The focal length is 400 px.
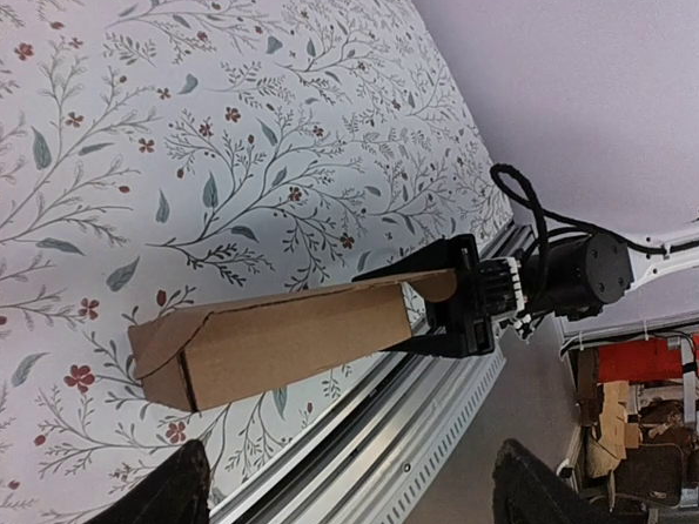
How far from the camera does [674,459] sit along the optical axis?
159.0 cm

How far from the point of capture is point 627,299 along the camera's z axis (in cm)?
71.2

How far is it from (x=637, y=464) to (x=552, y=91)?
2.274 m

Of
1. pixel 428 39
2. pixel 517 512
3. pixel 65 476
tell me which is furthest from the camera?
pixel 428 39

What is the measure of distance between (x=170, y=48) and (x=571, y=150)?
0.699 meters

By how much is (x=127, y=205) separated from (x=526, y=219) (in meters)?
0.742

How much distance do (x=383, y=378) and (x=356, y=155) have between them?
251 millimetres

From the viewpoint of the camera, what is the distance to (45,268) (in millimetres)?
209

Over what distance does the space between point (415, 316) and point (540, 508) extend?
38.8 cm

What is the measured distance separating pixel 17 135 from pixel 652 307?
1.012 metres

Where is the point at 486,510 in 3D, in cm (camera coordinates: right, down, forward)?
(19.9, 36.2, 48.3)

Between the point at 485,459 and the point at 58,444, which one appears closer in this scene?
the point at 58,444

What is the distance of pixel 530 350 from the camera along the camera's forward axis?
67.3 cm

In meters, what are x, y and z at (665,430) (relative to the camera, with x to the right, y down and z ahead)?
(2.935, 1.574, 2.694)

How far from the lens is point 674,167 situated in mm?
556

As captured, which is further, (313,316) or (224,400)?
(313,316)

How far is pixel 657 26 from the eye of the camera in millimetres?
481

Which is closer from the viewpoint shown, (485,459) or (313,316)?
(313,316)

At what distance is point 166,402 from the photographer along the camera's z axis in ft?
0.677

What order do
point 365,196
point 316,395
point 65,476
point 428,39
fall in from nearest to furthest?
point 65,476
point 316,395
point 365,196
point 428,39

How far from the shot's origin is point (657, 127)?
55.4 centimetres

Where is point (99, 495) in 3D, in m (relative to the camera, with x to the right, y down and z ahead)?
(-0.163, 0.152, 0.196)

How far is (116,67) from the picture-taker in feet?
0.875
